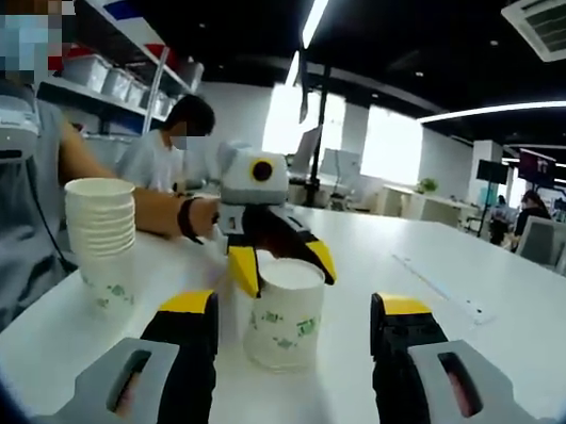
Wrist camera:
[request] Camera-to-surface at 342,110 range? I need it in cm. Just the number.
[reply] 471
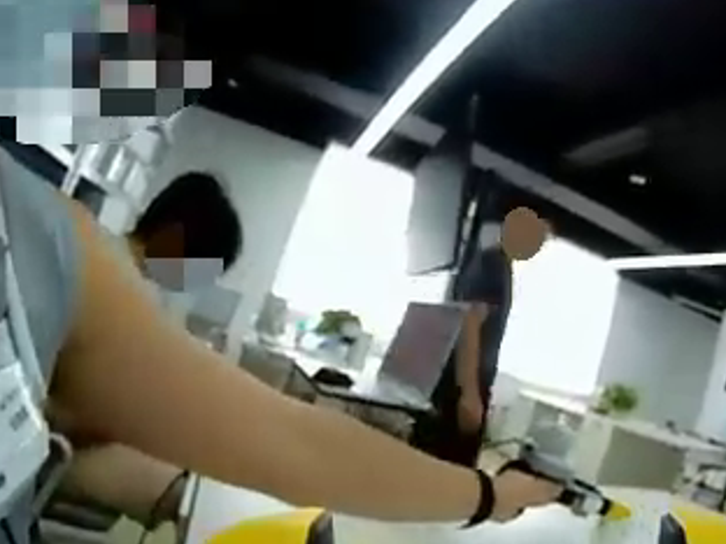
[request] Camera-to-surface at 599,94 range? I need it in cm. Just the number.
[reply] 298
